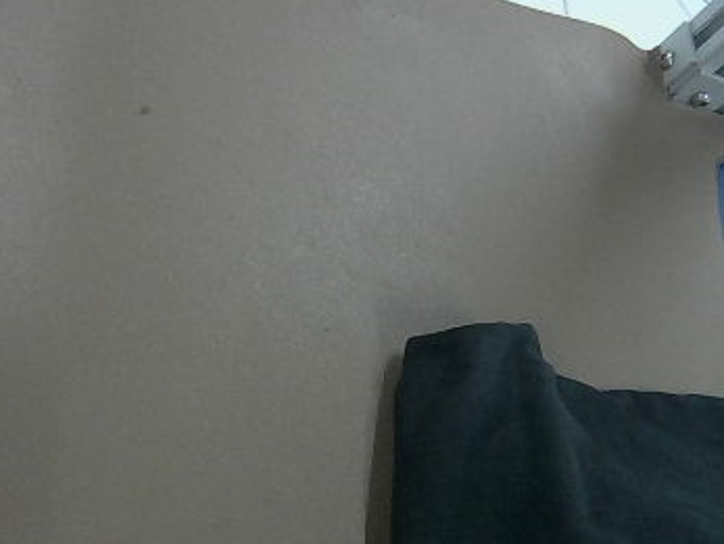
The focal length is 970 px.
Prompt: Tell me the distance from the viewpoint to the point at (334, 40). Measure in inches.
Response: 15.8 inches

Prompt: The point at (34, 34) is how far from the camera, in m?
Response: 0.342 meters

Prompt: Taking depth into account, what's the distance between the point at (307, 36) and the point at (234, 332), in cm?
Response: 13.7 centimeters

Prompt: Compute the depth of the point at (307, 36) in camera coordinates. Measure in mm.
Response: 396 millimeters

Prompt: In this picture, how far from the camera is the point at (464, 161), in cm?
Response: 40.3 centimeters

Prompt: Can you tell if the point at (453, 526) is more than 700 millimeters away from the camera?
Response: no

